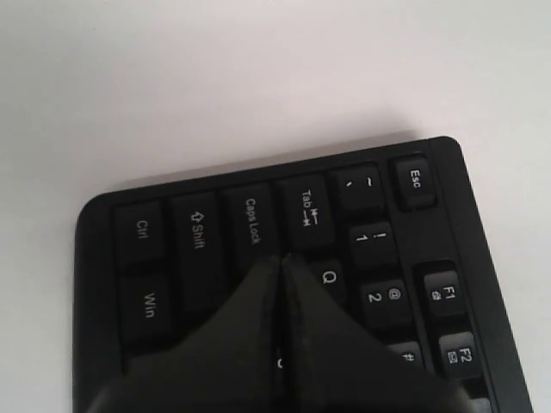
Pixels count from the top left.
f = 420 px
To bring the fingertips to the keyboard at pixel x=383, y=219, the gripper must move 3.5 centimetres to the right, 1.4 centimetres up and 2.9 centimetres forward.
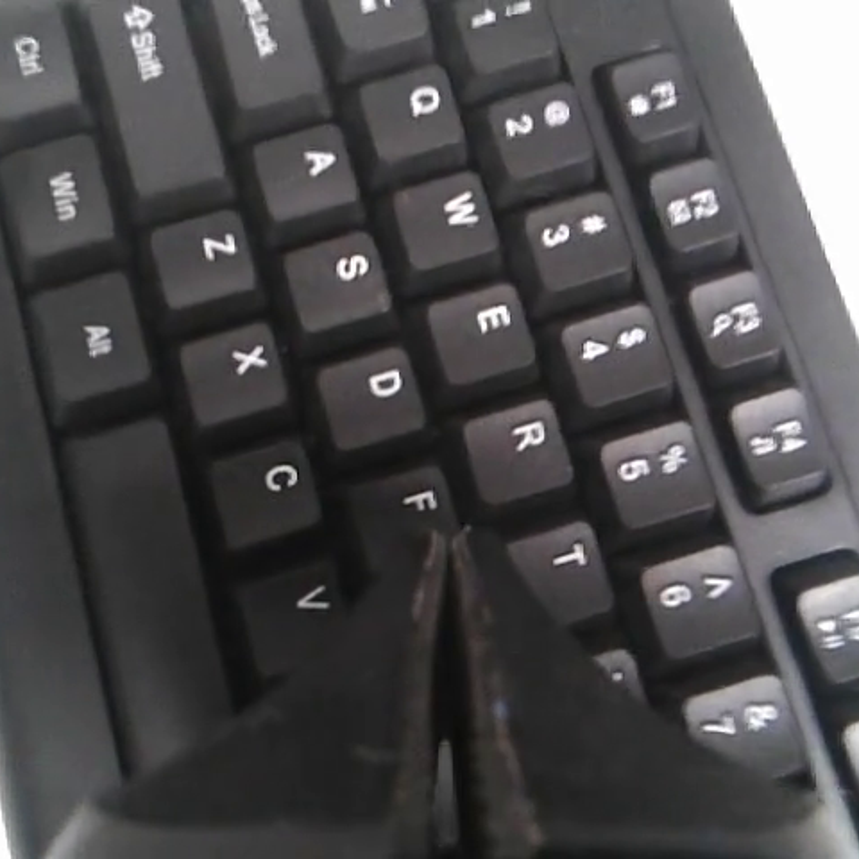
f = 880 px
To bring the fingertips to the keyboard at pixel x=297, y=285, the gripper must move 2.3 centimetres to the left, 4.1 centimetres up and 3.4 centimetres forward.
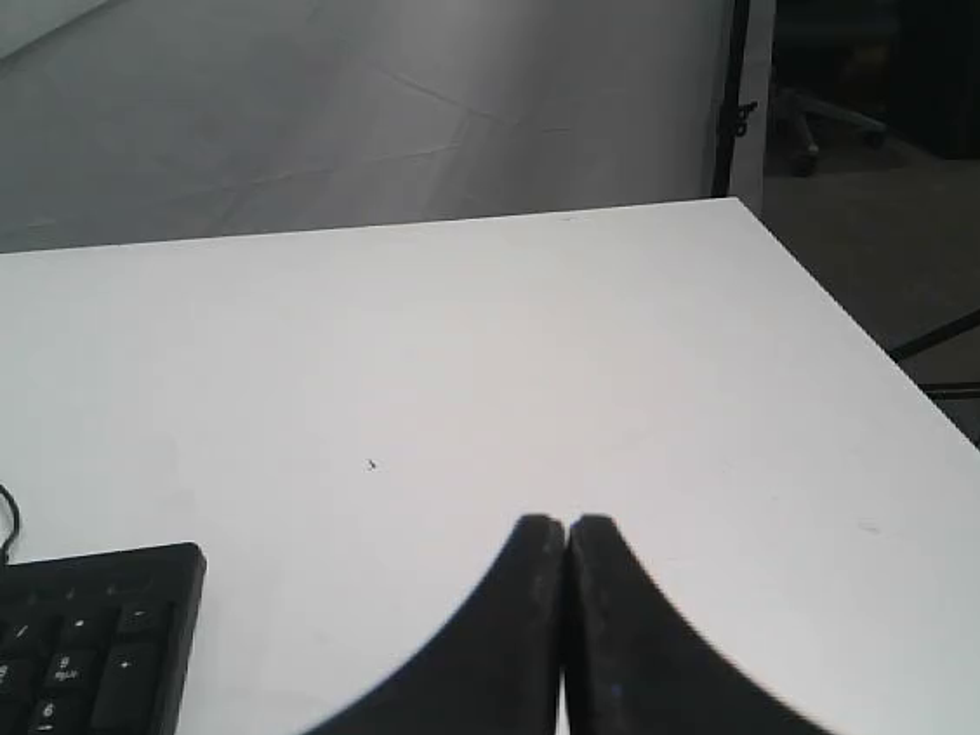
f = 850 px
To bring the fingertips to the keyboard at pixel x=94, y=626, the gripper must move 15.6 centimetres to the left, 10.7 centimetres down and 14.8 centimetres forward.
